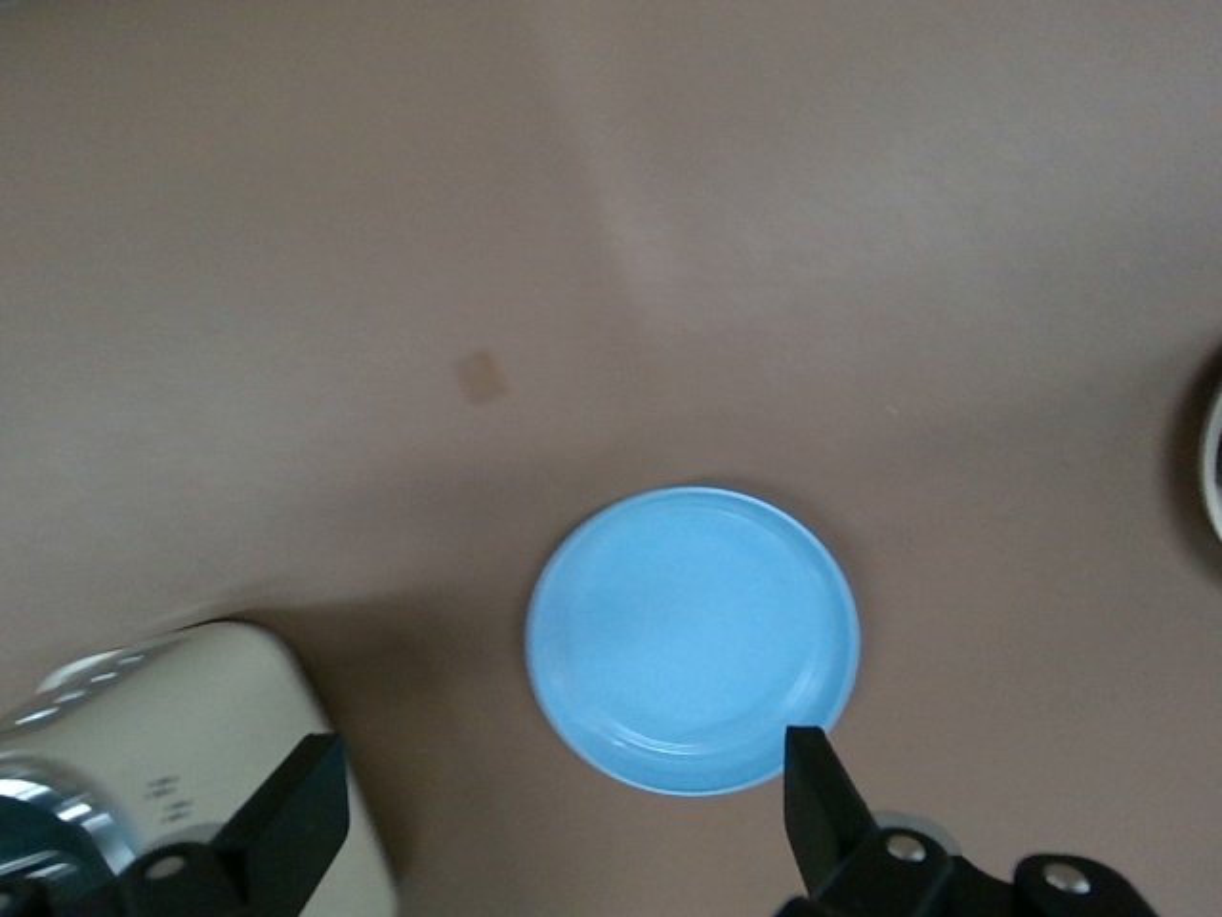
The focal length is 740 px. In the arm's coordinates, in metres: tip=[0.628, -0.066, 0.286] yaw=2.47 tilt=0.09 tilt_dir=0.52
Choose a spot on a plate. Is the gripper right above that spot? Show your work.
Plate: pixel (694, 619)
Spot straight below the gripper: (617, 483)
Offset right in the picture: about 0.046 m
Offset up in the picture: about -0.086 m
Picture right, in the arm's axes = (cos(yaw), sin(yaw)) = (cos(2.47), sin(2.47)) = (-0.783, 0.622)
Picture up, in the arm's axes = (-sin(yaw), cos(yaw)) = (-0.622, -0.783)
Move = offset right * picture right + offset up * picture up = 0.046 * (-0.783, 0.622) + (-0.086) * (-0.622, -0.783) = (0.017, 0.096) m
New position = tip + move = (0.628, -0.066) + (0.017, 0.096) = (0.645, 0.030) m
Length of the move = sqrt(0.017^2 + 0.096^2) = 0.097 m
Lined up (within 0.02 m)? 0.097 >= 0.02, so no
